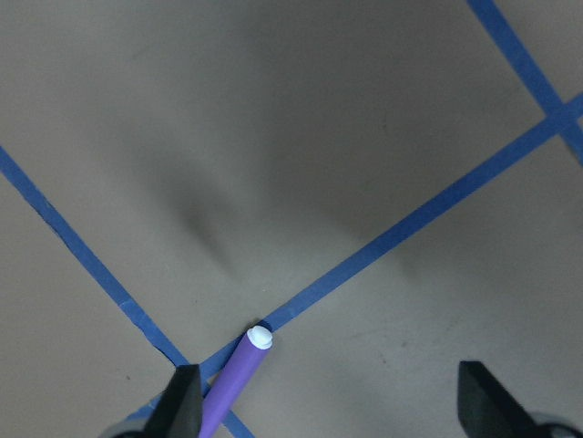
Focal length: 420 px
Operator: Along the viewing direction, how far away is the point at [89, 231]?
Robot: 231 millimetres
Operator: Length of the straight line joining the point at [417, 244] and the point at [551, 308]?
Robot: 81 millimetres
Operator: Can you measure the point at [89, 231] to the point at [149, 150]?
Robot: 57 millimetres
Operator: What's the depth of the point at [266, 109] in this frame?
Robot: 213 millimetres
